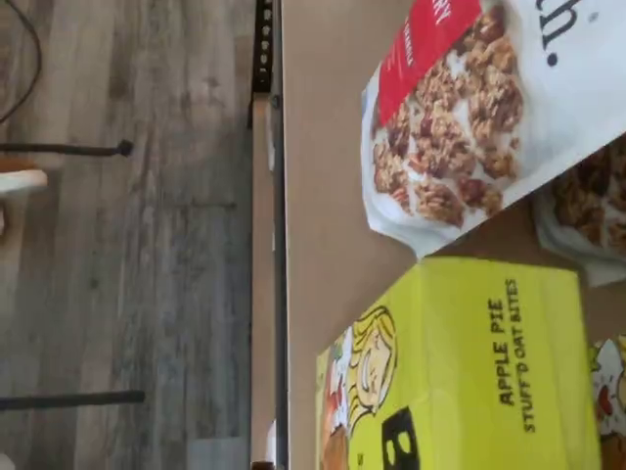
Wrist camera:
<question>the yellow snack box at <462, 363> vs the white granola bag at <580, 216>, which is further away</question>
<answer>The white granola bag.</answer>
